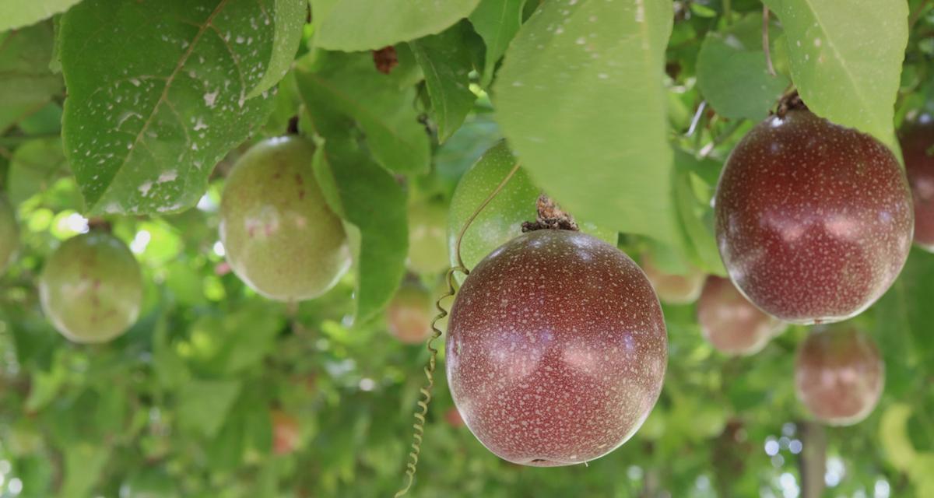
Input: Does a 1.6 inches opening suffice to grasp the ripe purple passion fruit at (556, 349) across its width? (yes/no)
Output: no
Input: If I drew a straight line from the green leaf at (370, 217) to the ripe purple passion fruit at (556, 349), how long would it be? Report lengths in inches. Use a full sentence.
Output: The actual distance between the green leaf at (370, 217) and the ripe purple passion fruit at (556, 349) is close to 5.6 inches.
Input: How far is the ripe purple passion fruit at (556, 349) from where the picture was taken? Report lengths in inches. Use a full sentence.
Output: In camera coordinates, the ripe purple passion fruit at (556, 349) has a depth of 13.2 inches.
